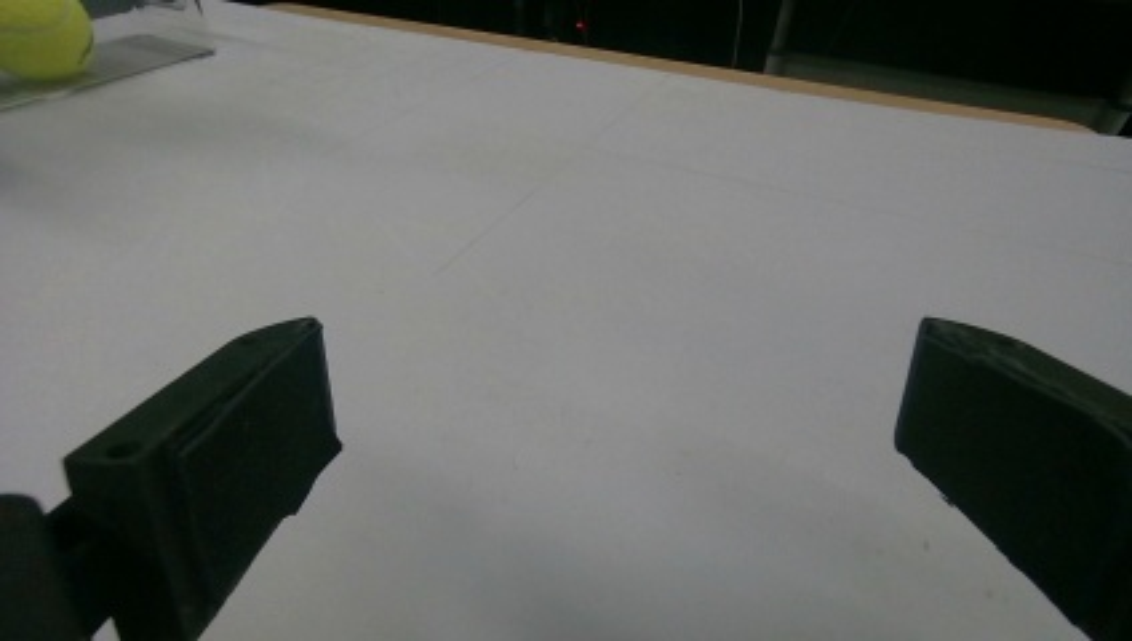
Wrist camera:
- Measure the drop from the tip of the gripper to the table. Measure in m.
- 0.057 meters.
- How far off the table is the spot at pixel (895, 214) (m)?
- 0.000 meters.
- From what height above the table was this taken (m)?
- 0.135 meters.
